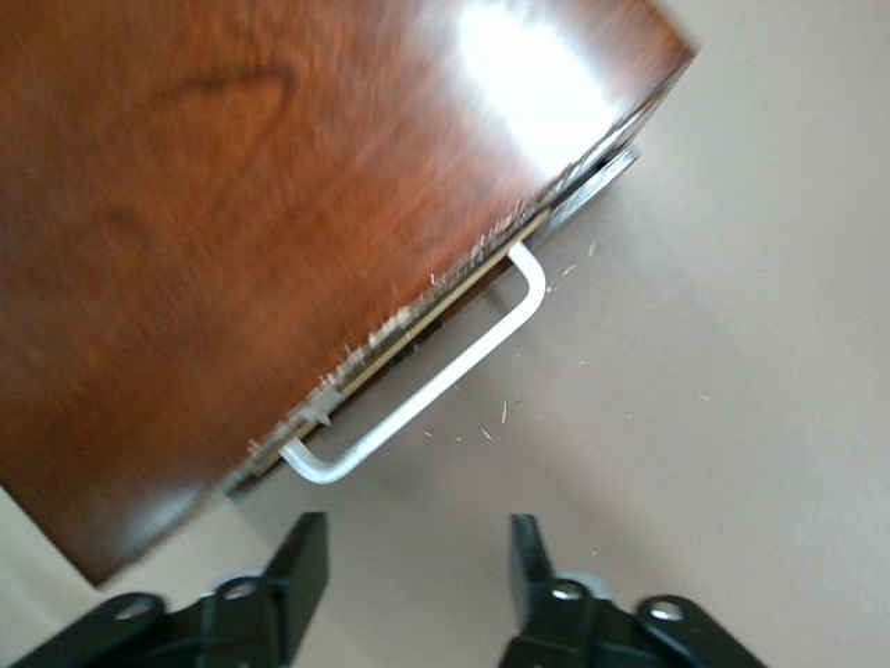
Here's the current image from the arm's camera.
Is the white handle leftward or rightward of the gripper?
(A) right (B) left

(B)

